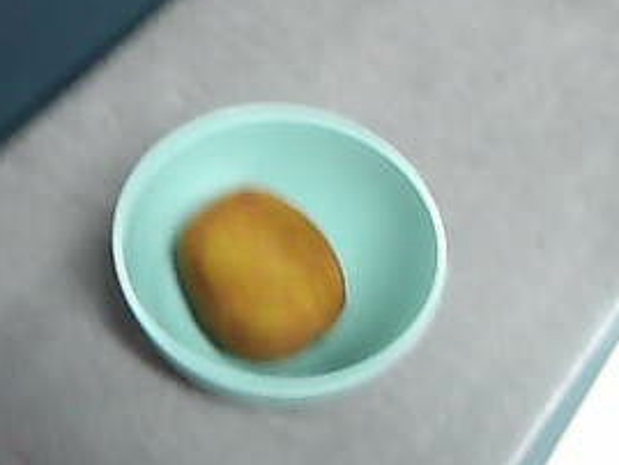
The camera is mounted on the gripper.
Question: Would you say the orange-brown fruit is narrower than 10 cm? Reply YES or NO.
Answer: YES

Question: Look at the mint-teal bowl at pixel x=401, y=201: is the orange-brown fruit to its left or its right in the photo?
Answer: left

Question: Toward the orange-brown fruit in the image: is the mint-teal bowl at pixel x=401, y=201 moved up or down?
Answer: down

